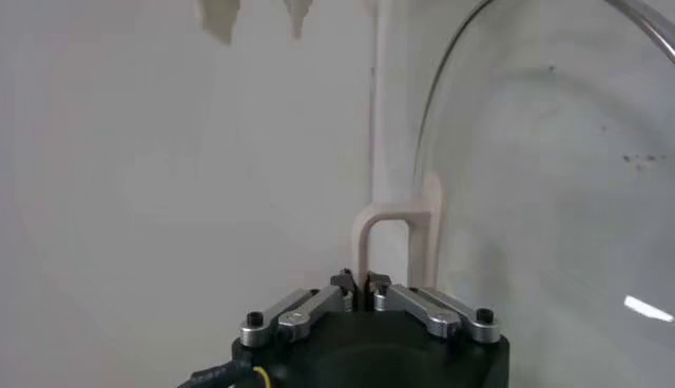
distance from the surface at <218, 176> to the surface at <347, 98> is roughly twenty-six centimetres
distance from the surface at <611, 195> to the surface at <77, 302> is roughly seventy-eight centimetres
distance from the surface at <459, 15> to the surface at <142, 251> is roughly sixty-one centimetres
The surface at <77, 302> is at a depth of sixty-two centimetres.
